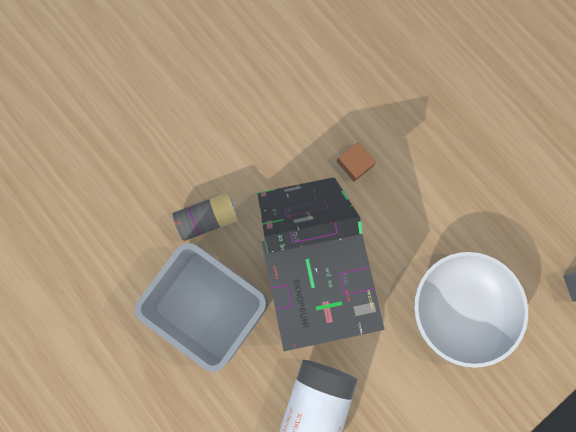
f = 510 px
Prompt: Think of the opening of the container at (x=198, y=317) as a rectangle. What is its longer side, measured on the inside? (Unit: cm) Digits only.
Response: 7.3

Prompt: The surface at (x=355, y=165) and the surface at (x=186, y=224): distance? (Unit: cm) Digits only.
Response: 15.2

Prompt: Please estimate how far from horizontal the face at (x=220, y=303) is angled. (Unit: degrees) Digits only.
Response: 0

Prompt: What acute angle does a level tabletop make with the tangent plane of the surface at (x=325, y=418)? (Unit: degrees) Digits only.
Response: 12

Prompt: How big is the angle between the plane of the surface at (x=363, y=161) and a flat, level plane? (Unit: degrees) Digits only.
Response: 0

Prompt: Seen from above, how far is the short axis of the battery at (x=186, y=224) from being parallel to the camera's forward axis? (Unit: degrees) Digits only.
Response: 21

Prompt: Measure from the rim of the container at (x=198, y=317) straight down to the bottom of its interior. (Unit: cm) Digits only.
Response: 4.8

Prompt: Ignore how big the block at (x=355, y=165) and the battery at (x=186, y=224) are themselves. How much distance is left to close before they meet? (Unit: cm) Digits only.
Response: 9.8

